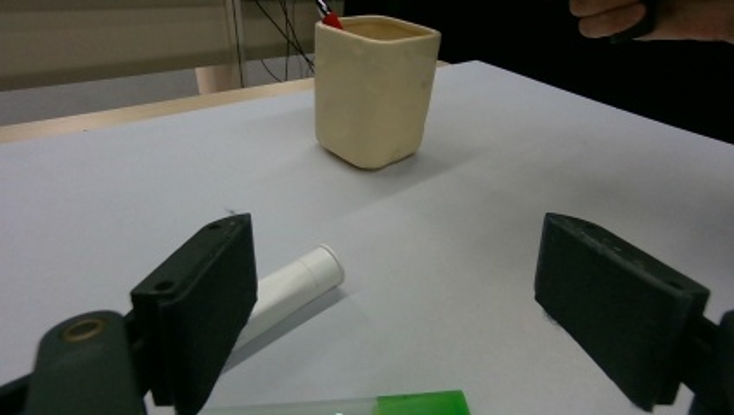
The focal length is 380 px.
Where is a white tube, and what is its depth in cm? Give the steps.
Location: (309, 275)
Edges: (268, 275), (291, 311)
Apparent size = sqrt((291 - 268)^2 + (311 - 275)^2) = 43 px
Real size ≈ 2.3 cm
Distance from the camera = focal length * real size / apparent size = 380 * 2.3 / 43 = 20.3 cm
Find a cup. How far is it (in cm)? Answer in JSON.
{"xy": [376, 56], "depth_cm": 26.8}
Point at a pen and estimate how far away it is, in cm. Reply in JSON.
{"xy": [329, 19], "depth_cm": 29.8}
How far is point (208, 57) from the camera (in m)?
1.57
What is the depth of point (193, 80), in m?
1.99
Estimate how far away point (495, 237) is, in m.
0.28
